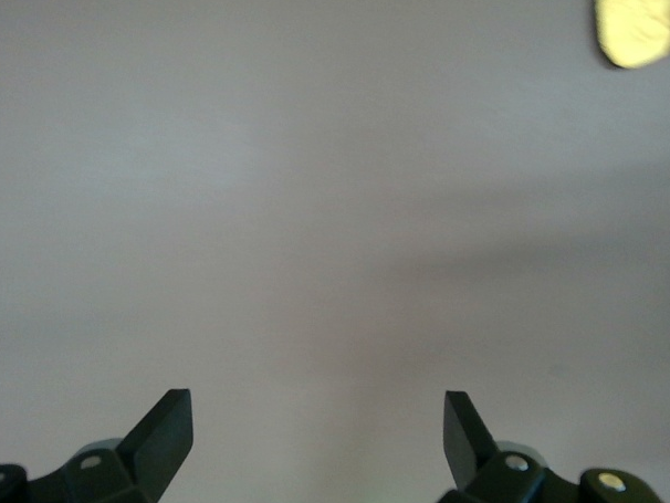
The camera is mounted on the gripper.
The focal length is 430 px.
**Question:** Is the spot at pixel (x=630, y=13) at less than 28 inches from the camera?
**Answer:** Yes

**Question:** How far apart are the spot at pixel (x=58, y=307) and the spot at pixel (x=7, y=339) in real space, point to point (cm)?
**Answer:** I'd say 8.8 centimetres.

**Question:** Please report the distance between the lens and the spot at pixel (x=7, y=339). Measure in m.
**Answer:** Depth: 0.604 metres.

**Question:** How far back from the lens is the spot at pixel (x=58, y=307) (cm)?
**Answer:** Approximately 59.7 centimetres.

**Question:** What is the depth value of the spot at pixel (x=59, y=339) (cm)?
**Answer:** The spot at pixel (x=59, y=339) sits about 60.5 centimetres away.

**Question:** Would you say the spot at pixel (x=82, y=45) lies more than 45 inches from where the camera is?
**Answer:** No

